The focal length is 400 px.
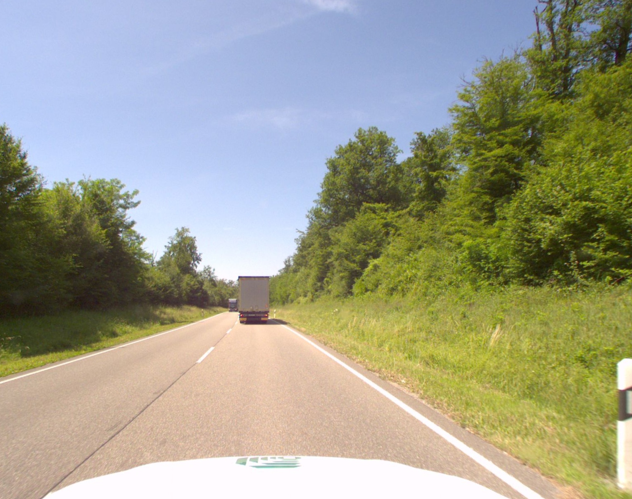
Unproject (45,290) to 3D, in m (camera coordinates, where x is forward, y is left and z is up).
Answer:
(19.49, 14.35, -2.04)

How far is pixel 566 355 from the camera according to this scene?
8.71 metres

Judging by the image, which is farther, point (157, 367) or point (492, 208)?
point (492, 208)

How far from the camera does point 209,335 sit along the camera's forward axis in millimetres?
20787

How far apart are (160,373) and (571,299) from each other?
467 inches

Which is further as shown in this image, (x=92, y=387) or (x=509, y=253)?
(x=509, y=253)

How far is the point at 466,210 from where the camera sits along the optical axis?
77.5 feet

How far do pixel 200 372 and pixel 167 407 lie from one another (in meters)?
3.28

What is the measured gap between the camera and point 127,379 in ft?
25.9

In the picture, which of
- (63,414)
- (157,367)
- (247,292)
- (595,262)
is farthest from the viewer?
(247,292)

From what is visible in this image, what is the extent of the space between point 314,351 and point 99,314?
71.8 feet

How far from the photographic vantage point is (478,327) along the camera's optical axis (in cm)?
1315

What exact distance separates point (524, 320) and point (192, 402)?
989 centimetres

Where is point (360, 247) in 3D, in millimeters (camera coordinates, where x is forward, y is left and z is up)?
(42385, -4198, 37)

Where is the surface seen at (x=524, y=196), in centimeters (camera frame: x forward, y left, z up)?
(1664, -762, 181)

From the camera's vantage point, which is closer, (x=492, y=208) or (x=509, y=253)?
(x=509, y=253)

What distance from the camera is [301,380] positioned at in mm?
7933

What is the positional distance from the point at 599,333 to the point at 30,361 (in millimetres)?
14730

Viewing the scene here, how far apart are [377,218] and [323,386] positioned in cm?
4227

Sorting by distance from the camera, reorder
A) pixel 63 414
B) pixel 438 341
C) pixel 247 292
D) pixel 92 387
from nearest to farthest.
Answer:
pixel 63 414, pixel 92 387, pixel 438 341, pixel 247 292

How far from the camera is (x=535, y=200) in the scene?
1519 centimetres

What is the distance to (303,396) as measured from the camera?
6.54m

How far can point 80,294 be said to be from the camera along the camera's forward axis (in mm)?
27455
